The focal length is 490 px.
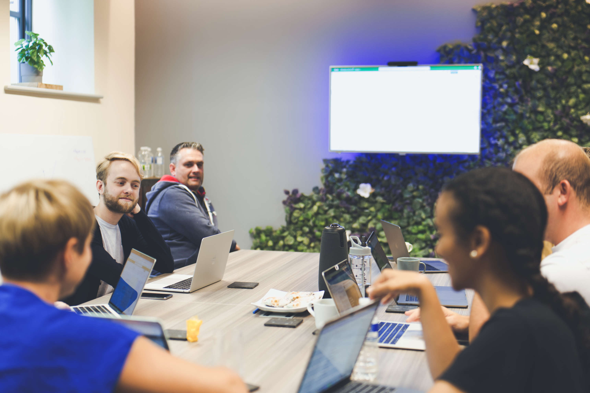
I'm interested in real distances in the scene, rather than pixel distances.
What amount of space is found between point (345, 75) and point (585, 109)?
1815mm

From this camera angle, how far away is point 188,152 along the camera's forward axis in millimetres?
3396

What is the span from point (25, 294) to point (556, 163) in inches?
56.3

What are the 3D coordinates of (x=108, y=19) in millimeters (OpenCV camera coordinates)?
(-1553, -1473, 4105)

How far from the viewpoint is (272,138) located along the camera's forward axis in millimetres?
4340

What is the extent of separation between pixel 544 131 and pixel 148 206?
2960 millimetres

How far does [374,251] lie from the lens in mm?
2203

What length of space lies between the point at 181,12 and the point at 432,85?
7.71 ft

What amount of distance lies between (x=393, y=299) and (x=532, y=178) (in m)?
0.69

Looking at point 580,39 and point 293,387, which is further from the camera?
point 580,39

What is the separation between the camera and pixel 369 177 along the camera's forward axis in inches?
161

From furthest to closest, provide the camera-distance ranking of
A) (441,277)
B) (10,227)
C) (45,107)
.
(45,107), (441,277), (10,227)

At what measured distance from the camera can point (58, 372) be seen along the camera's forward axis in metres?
0.75

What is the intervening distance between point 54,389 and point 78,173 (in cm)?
309

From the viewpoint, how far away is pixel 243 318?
65.0 inches

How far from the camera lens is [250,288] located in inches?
81.1

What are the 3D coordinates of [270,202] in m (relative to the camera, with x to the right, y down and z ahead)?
(-0.22, 0.05, 4.39)

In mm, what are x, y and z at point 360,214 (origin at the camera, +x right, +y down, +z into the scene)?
(550, 152, 4129)

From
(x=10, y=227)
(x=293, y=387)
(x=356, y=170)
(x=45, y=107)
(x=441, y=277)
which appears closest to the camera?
(x=10, y=227)

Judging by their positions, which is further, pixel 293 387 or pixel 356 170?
pixel 356 170

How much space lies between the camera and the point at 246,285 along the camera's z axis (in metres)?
2.10

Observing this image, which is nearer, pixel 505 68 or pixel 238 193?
pixel 505 68

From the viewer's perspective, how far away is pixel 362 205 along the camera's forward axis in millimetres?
4105
